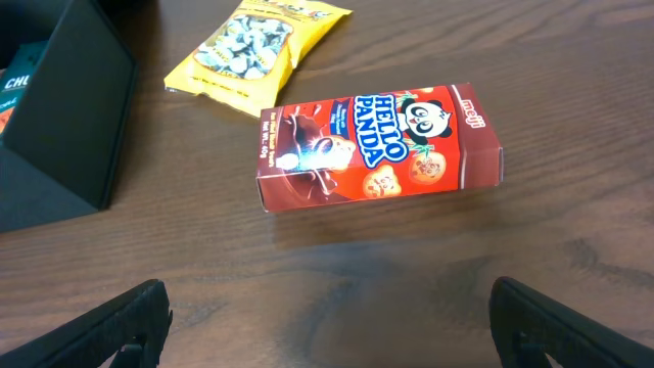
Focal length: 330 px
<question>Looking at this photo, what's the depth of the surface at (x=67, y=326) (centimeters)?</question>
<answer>6.6</answer>
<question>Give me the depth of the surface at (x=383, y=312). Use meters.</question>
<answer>0.182</answer>
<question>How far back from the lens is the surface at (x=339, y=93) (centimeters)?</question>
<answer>28.0</answer>
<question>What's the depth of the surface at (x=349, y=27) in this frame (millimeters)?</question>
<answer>330</answer>
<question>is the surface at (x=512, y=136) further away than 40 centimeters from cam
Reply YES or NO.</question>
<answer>NO</answer>
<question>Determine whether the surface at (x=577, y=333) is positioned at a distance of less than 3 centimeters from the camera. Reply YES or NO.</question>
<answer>NO</answer>
